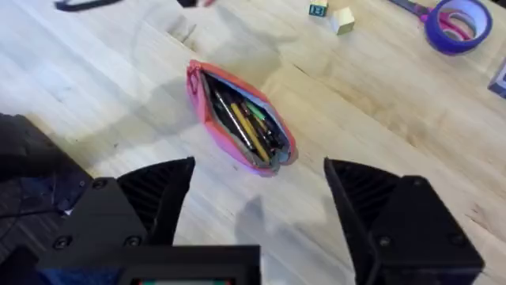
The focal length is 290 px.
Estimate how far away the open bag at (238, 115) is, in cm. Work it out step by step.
Real span ≈ 21.4 cm
Edge pixels: (195, 60), (279, 167)
Apparent span = √((279 − 195)² + (167 − 60)²) = 136 px
Depth = focal length × real span / apparent span = 290 × 21.4 / 136 = 45.6 cm
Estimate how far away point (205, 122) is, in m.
0.435
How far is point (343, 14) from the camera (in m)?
0.505
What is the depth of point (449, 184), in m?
0.463
